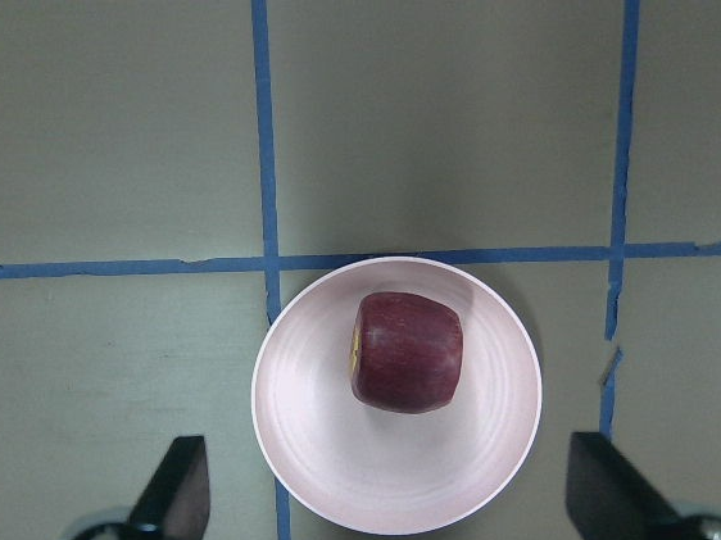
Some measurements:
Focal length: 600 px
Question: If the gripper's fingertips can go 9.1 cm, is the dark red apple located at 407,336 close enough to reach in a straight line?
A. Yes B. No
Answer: B. No

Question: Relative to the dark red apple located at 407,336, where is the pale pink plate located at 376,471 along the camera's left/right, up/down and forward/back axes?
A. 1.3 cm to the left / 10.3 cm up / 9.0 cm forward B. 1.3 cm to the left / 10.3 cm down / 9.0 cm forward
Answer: B. 1.3 cm to the left / 10.3 cm down / 9.0 cm forward

